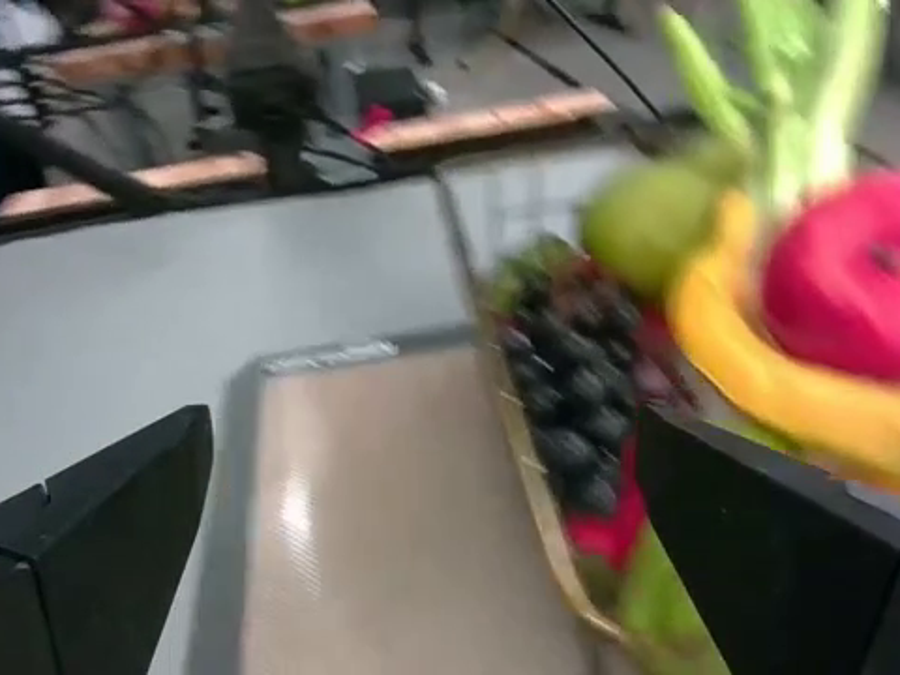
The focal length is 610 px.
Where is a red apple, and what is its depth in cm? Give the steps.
Pixel: (870, 289)
Opposite edges: (870, 175), (870, 375)
Size in pixels = 375 − 175 = 200 px
Physical size ≈ 7.4 cm
Distance = focal length × physical size / size in pixels = 610 × 7.4 / 200 = 22.6 cm
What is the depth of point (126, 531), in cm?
7.6
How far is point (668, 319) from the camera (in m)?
0.308
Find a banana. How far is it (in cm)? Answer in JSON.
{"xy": [891, 432], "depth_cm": 19.6}
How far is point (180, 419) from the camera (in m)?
0.097
